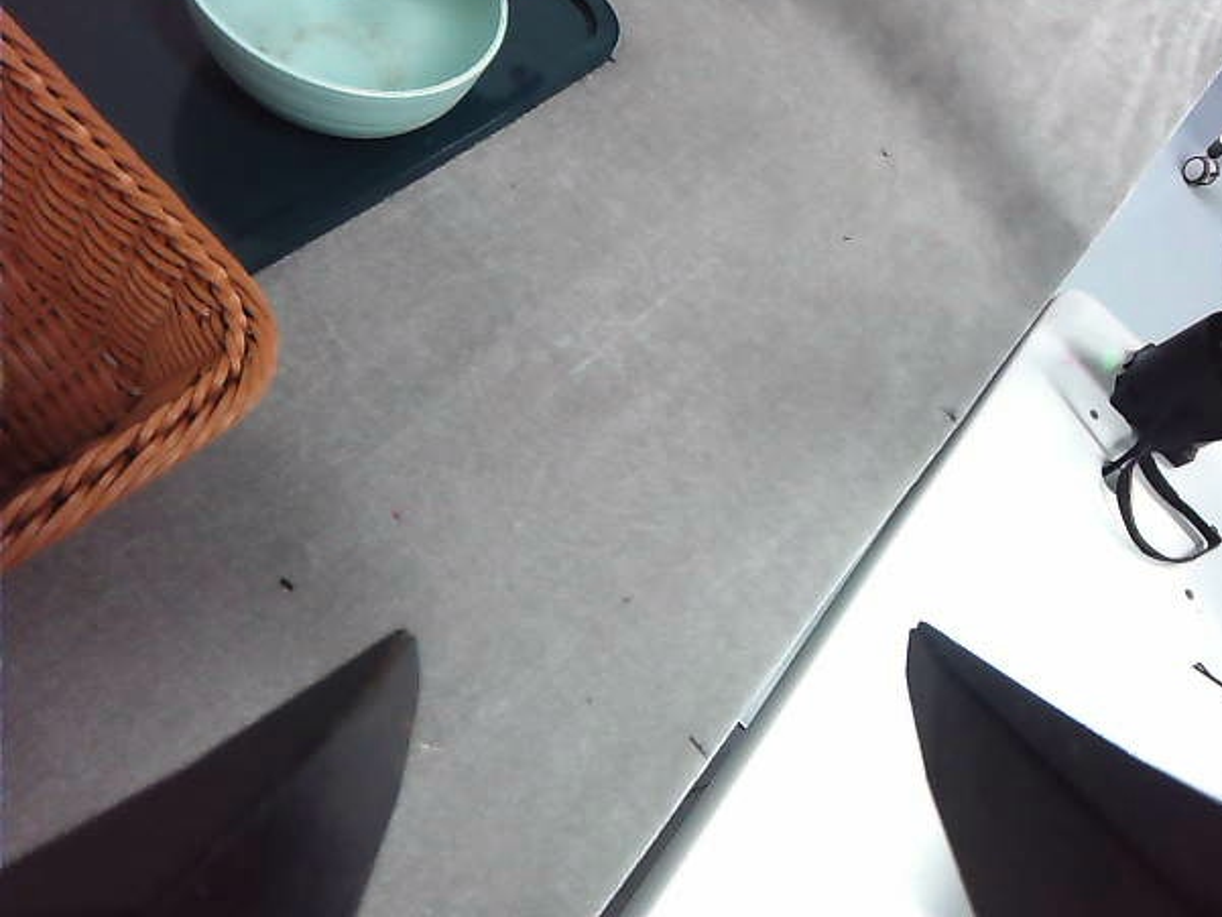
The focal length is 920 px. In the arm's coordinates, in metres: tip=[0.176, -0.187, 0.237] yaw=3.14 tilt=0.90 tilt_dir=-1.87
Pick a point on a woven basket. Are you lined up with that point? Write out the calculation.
Woven basket: at (137, 332)
Spot straight below the gripper: (437, 818)
Offset right in the image ≈ -0.116 m
Offset up in the image ≈ 0.137 m
Image right, in the arm's axes = (cos(yaw), sin(yaw)) = (cos(3.14), sin(3.14)) = (-1.000, 0.002)
Image up, in the arm's axes = (-sin(yaw), cos(yaw)) = (-0.002, -1.000)
Move = offset right * image right + offset up * image up = -0.116 * (-1.000, 0.002) + 0.137 * (-0.002, -1.000) = (0.116, -0.137) m
Goal = tip + move = (0.176, -0.187) + (0.116, -0.137) = (0.292, -0.324) m
Distance to move = sqrt(0.116^2 + (-0.137)^2) = 0.180 m
Lined up (within 0.02 m)? 0.180 >= 0.02, so no
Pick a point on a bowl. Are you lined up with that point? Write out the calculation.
Bowl: at (354, 43)
Spot straight below the gripper: (437, 818)
Offset right in the image ≈ -0.073 m
Offset up in the image ≈ 0.307 m
Image right, in the arm's axes = (cos(yaw), sin(yaw)) = (cos(3.14), sin(3.14)) = (-1.000, 0.002)
Image up, in the arm's axes = (-sin(yaw), cos(yaw)) = (-0.002, -1.000)
Move = offset right * image right + offset up * image up = -0.073 * (-1.000, 0.002) + 0.307 * (-0.002, -1.000) = (0.072, -0.307) m
Goal = tip + move = (0.176, -0.187) + (0.072, -0.307) = (0.248, -0.494) m
Distance to move = sqrt(0.072^2 + (-0.307)^2) = 0.315 m
Lined up (within 0.02 m)? 0.315 >= 0.02, so no
